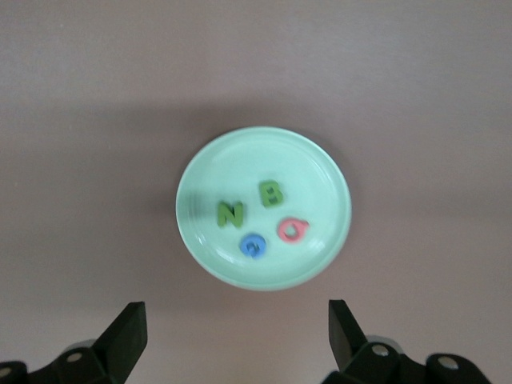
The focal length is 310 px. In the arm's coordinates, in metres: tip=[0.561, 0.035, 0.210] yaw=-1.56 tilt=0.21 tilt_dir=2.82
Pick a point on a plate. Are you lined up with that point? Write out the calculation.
Plate: pixel (320, 240)
Going straight down, the gripper lands at: (258, 189)
Offset right in the picture ≈ 0.074 m
Offset up in the picture ≈ -0.064 m
Picture right, in the arm's axes = (cos(yaw), sin(yaw)) = (cos(-1.56), sin(-1.56)) = (0.011, -1.000)
Picture up, in the arm's axes = (-sin(yaw), cos(yaw)) = (1.000, 0.011)
Move = offset right × picture right + offset up × picture up = 0.074 × (0.011, -1.000) + (-0.064) × (1.000, 0.011) = (-0.063, -0.075) m
New position = tip + move = (0.561, 0.035) + (-0.063, -0.075) = (0.498, -0.040) m
Length of the move = √((-0.063)² + (-0.075)²) = 0.098 m
Lined up (within 0.02 m)? 0.098 ≥ 0.02, so no
